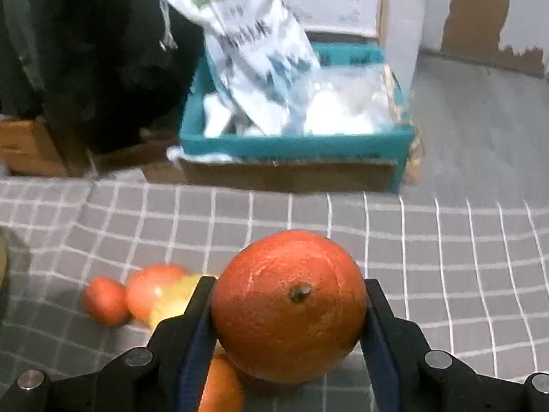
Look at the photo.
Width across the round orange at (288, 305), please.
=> 4.2 centimeters
